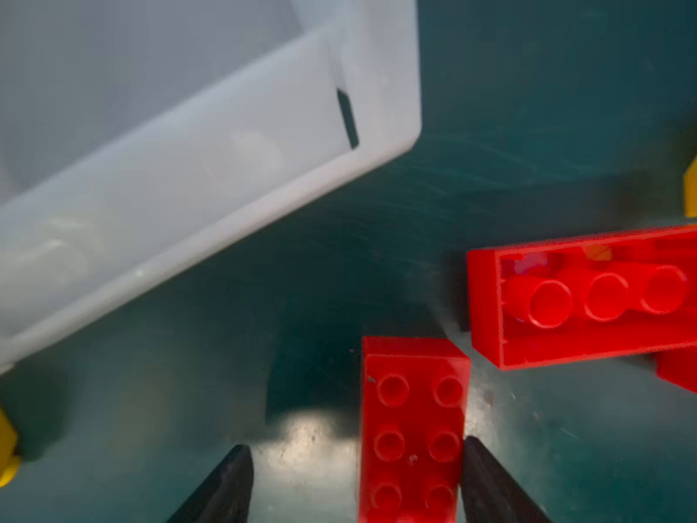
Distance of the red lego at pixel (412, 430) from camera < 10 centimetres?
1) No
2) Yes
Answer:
2)
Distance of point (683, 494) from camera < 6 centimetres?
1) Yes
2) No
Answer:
2)
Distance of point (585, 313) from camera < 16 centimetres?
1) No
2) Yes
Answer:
2)
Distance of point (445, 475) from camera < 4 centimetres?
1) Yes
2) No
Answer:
2)
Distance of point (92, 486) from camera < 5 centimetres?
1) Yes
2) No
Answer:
2)
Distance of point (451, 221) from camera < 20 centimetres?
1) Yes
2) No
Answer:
1)
